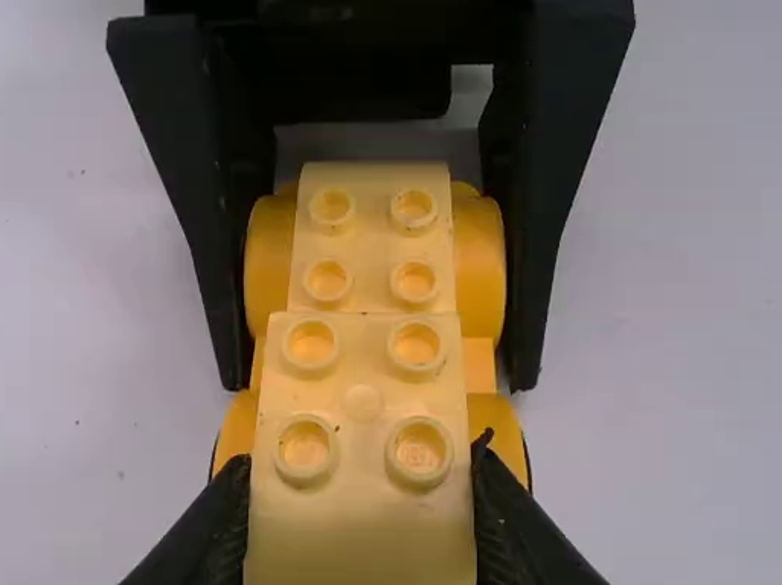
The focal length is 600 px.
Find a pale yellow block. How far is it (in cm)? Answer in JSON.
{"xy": [362, 537], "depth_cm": 8.3}
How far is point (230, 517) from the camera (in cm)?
7.3
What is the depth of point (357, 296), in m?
0.11
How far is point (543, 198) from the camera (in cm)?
11.5
